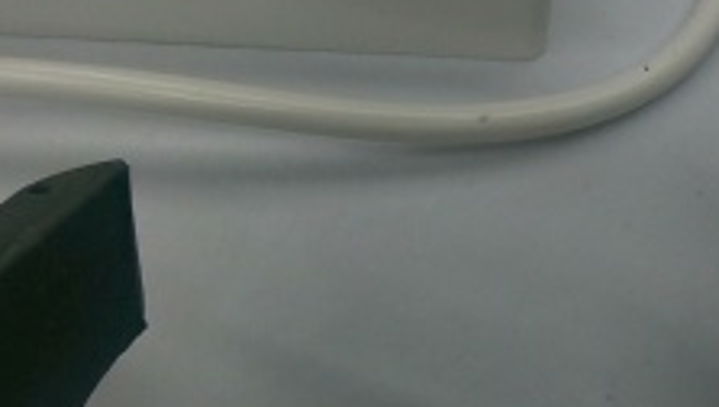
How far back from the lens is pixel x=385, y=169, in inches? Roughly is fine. about 5 inches
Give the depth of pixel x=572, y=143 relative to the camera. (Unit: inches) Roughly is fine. about 5 inches
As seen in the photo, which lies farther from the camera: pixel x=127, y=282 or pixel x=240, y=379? pixel x=240, y=379
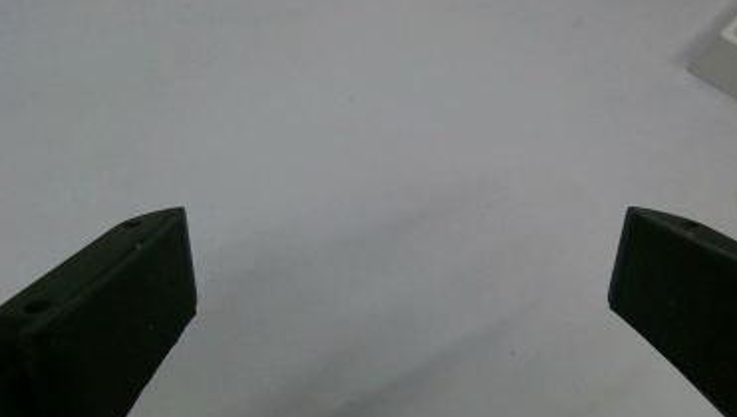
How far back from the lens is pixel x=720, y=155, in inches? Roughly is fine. about 8 inches
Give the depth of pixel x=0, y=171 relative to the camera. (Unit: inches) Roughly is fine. about 7 inches
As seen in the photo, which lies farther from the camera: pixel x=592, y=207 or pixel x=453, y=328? pixel x=592, y=207
